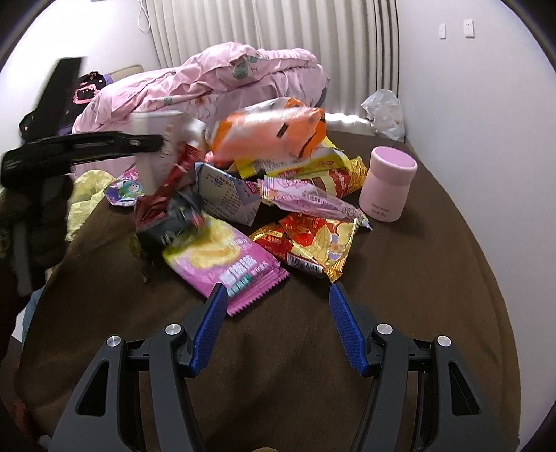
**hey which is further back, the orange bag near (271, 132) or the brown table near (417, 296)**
orange bag

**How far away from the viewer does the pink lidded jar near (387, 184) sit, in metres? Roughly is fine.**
0.18

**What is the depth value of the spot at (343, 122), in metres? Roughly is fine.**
1.80

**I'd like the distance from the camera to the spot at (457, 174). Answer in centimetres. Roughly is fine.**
70

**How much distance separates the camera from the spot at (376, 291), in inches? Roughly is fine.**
6

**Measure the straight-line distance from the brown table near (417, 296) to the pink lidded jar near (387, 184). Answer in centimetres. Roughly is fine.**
11

